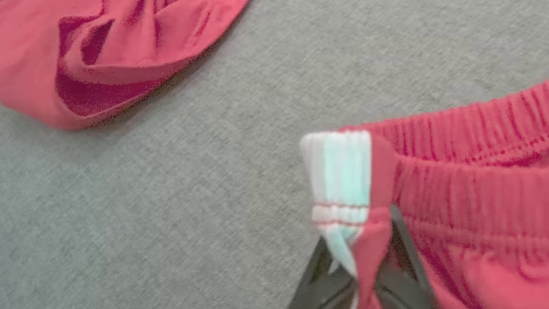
Tell me the distance from the viewpoint to point (100, 131). Report lengths in m.
0.207 m
Okay, how far behind point (515, 92) does point (191, 105) sit? Report lengths in m.
0.059 m
Based on this photo, what's the distance between point (527, 44) and point (9, 278)? Report lengths in m.
0.212 m
What is the true 3D distance from point (191, 105) to point (537, 105)? Report lengths in m.
0.134 m
Which one is farther, camera-wise: point (264, 267) or point (9, 278)?
Point (9, 278)
Distance from camera: which is greater, point (527, 44) or point (537, 105)?
Point (527, 44)
What's the straight distance from point (264, 267) over to point (515, 92)? Report lengths in m.
0.099 m
